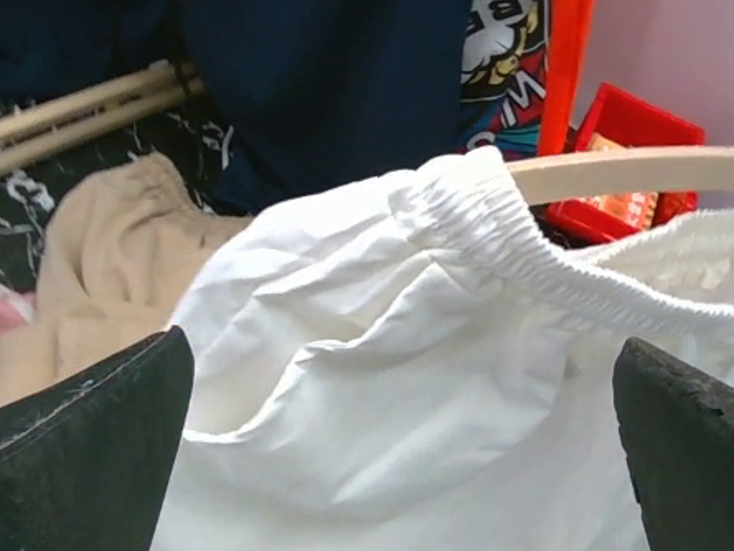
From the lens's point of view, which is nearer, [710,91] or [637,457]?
[637,457]

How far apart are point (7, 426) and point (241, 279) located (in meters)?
0.146

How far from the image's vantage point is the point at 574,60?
0.602 metres

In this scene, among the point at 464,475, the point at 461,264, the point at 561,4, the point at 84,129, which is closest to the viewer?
the point at 461,264

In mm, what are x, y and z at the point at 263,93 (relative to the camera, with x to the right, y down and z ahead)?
(-81, -143, 564)

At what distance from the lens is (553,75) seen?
601mm

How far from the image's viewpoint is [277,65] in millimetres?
539

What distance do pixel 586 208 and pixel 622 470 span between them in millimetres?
363

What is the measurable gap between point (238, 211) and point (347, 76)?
0.155m

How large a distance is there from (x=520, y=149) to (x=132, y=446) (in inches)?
18.93

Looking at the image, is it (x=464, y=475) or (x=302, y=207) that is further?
(x=464, y=475)

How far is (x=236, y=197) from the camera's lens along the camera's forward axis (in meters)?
0.608

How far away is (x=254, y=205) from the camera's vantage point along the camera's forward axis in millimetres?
608

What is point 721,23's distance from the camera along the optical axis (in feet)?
2.245

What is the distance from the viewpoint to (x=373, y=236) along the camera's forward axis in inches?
9.36

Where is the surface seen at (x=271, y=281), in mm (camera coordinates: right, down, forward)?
(-32, 2, 242)

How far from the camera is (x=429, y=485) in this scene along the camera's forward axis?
0.313m

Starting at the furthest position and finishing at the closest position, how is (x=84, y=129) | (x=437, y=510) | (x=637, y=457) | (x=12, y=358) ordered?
(x=84, y=129), (x=12, y=358), (x=437, y=510), (x=637, y=457)

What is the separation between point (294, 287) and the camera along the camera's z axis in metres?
0.241

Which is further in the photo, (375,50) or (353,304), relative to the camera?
(375,50)

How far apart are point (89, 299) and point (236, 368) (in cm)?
25.8

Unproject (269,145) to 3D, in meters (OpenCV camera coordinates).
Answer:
(-0.082, -0.111, 0.616)

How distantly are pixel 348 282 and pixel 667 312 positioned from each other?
0.111 meters
